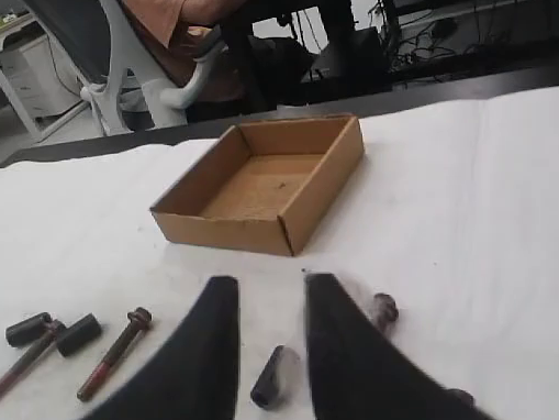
**Question:** Say how far the sleeve seen at (x=268, y=376) is from the seated person seen at (x=158, y=3). Answer in centimeters.
**Answer:** 140.1

**Question:** Guess how far the sleeve seen at (x=268, y=376) is from the lens. Answer in centimeters.
**Answer:** 32.0

**Question:** Does the camera see the point at (x=557, y=324) at a greater distance than the seated person seen at (x=158, y=3)? (Y/N)
**Answer:** N.

